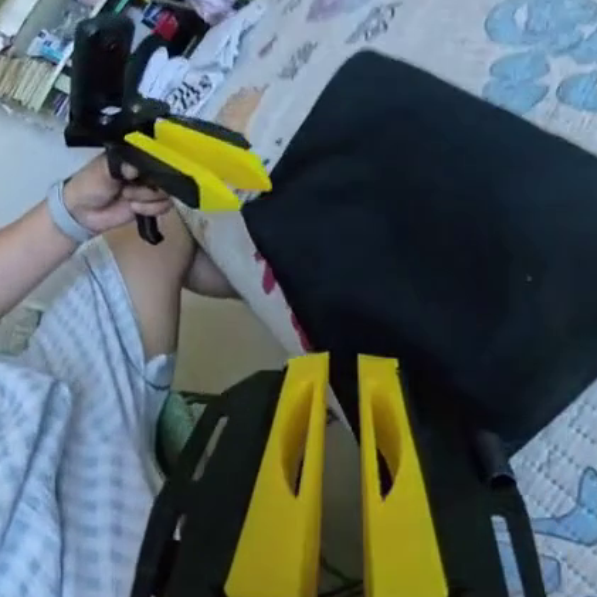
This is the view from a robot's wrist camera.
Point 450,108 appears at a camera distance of 251 mm.
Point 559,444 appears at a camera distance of 153 mm.
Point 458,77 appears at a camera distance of 287 mm.
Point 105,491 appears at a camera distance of 275 mm.
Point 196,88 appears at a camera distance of 726 mm.
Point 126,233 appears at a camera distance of 575 mm.
